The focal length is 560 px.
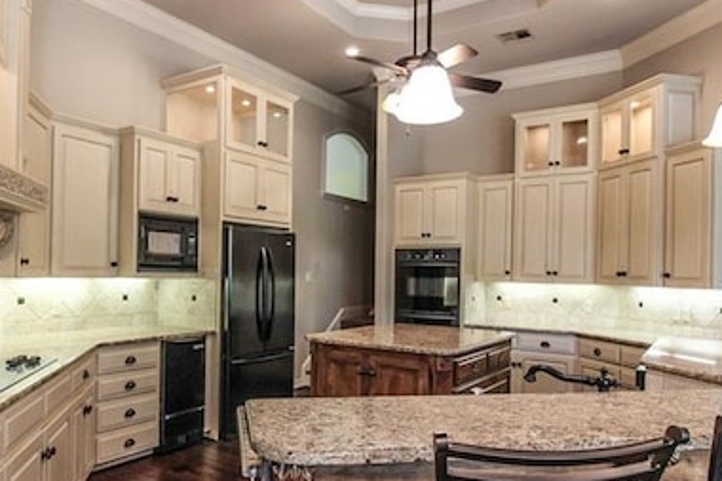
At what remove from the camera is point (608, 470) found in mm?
1017

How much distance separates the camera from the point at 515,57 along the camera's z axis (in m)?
5.71

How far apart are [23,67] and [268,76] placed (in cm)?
323

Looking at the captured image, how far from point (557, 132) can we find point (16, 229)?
4.60 meters

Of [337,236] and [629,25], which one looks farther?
[337,236]

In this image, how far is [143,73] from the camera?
4.55m

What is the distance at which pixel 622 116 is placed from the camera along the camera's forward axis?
511cm

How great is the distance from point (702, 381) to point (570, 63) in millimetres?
4173

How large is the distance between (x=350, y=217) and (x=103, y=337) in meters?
4.06

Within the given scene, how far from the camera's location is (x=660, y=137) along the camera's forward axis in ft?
15.4

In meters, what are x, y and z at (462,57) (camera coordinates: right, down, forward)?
(0.52, -0.94, 3.10)

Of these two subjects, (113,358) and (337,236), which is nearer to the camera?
(113,358)

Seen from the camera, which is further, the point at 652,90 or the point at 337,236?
the point at 337,236

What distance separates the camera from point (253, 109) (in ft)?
15.8

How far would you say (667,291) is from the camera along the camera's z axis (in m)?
4.96

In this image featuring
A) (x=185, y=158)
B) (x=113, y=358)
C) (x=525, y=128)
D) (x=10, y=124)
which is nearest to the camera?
(x=10, y=124)

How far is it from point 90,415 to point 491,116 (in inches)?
189

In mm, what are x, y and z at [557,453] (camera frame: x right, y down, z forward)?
(337, 372, 980)

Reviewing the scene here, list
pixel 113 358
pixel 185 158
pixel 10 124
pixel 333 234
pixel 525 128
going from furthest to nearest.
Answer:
pixel 333 234 > pixel 525 128 > pixel 185 158 > pixel 113 358 > pixel 10 124

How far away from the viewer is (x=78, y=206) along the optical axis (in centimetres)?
362

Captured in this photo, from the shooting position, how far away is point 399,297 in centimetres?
578

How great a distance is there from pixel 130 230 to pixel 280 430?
118 inches

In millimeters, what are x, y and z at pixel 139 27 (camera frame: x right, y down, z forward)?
(-1807, -1710, 4526)
